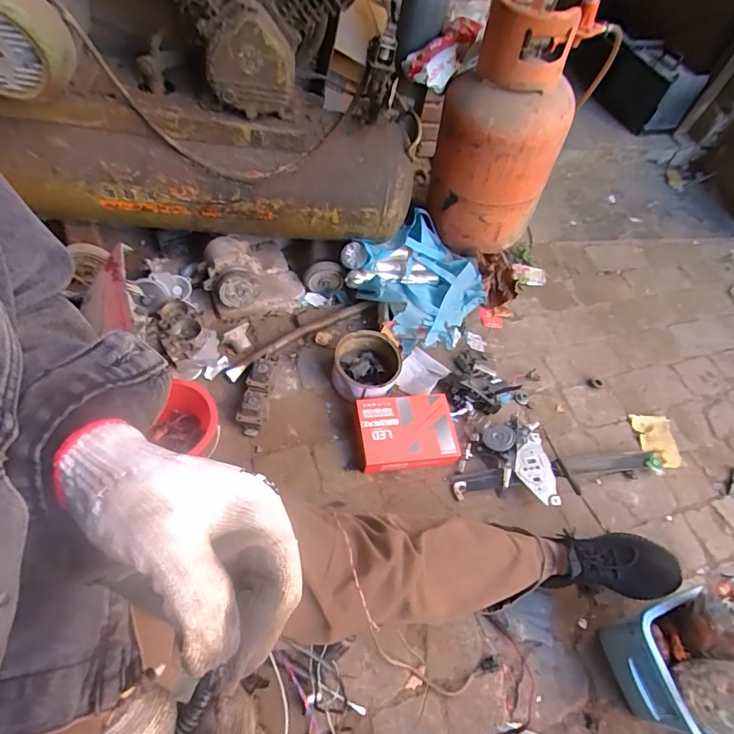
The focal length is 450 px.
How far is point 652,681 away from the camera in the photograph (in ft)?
2.320

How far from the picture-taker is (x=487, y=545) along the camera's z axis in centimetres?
73.7

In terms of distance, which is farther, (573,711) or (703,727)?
(573,711)

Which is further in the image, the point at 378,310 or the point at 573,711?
the point at 378,310

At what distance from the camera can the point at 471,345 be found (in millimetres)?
1187

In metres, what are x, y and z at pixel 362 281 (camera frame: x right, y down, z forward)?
(-0.011, -0.216, 1.141)

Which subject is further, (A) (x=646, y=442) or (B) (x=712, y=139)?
(B) (x=712, y=139)

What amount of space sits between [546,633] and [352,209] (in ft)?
3.106

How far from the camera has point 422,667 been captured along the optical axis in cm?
77.7

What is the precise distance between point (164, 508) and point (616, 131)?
2148 millimetres

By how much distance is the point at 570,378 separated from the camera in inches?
46.36

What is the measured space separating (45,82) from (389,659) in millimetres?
1098

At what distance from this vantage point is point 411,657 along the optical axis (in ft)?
2.563

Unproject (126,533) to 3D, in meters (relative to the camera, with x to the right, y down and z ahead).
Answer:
(-0.101, 0.070, 0.190)

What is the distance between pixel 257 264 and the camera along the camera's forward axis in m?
1.091

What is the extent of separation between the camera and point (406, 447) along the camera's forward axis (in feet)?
3.112

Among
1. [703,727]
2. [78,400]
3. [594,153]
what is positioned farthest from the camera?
[594,153]

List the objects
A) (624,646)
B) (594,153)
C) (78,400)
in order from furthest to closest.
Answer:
(594,153)
(624,646)
(78,400)

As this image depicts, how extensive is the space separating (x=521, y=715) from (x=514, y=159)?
111.3cm

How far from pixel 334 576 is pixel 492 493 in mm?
508

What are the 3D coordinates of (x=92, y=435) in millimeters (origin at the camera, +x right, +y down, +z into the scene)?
(-141, 35, 231)

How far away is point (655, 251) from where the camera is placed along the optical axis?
1.583 m

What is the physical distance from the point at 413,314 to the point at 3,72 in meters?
0.860
